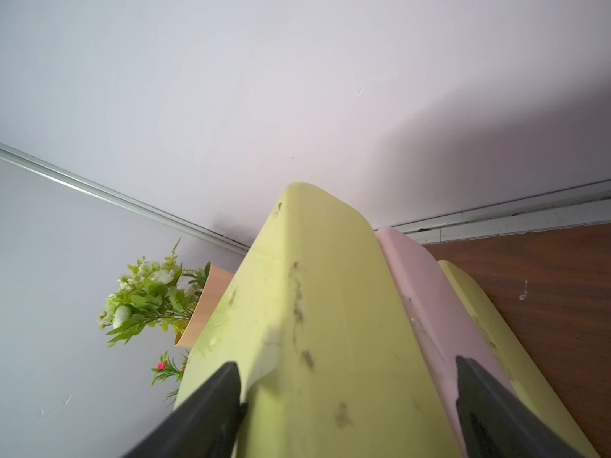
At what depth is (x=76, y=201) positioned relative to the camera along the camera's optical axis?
0.774m

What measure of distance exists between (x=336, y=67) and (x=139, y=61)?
0.199m

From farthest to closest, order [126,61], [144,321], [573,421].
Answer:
[144,321]
[126,61]
[573,421]

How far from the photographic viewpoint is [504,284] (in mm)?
243

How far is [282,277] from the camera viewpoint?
106mm

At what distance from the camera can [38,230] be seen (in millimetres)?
734

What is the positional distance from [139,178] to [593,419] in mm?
746

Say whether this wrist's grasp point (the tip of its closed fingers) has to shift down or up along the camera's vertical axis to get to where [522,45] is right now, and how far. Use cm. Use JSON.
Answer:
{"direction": "up", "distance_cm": 14.9}

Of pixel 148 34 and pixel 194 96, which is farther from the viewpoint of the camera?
pixel 194 96

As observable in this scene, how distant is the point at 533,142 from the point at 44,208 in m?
1.014

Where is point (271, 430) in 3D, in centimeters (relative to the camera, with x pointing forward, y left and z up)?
(7.2, 0.9, -5.2)

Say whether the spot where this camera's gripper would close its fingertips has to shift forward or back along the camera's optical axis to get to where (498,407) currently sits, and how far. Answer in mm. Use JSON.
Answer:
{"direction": "back", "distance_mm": 30}

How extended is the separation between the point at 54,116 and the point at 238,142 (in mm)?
345

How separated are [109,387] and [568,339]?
3.141ft

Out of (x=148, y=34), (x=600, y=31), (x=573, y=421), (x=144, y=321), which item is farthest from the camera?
(x=144, y=321)

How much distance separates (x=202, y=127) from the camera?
32.9cm

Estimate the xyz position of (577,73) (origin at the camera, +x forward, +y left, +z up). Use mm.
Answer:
(134, -163, 87)

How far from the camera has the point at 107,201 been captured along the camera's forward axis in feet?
2.628

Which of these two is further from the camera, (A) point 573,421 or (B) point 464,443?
(A) point 573,421

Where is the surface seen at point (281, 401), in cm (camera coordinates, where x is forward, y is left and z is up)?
(7.5, 0.6, -4.6)

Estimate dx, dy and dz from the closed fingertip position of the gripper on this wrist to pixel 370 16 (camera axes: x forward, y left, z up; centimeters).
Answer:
(5.7, -2.8, 17.0)

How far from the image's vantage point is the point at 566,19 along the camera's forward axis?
0.117 m

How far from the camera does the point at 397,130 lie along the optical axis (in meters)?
0.221

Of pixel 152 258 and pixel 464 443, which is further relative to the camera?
pixel 152 258

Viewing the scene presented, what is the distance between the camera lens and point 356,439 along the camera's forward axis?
2.85 inches

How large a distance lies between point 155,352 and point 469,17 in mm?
949

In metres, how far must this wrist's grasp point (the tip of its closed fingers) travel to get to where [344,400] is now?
0.016
